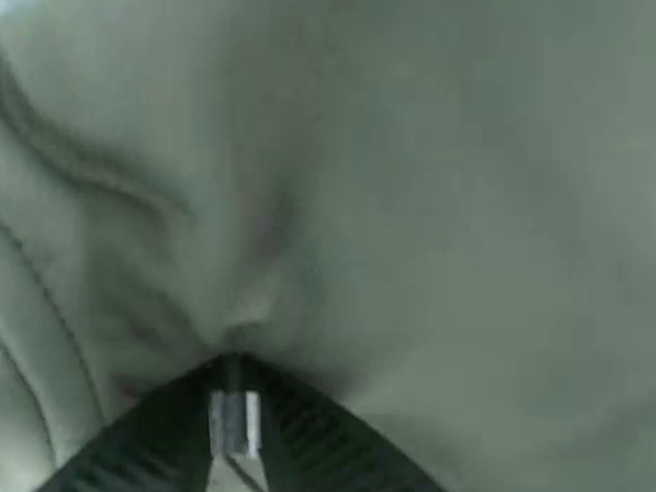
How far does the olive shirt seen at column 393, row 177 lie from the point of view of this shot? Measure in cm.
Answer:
Roughly 11.0 centimetres from the viewpoint.
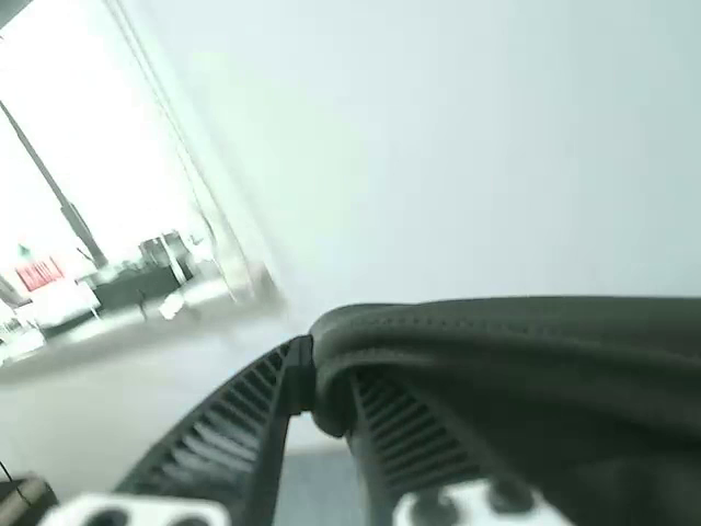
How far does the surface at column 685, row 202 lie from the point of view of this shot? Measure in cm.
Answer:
Roughly 52.6 centimetres from the viewpoint.
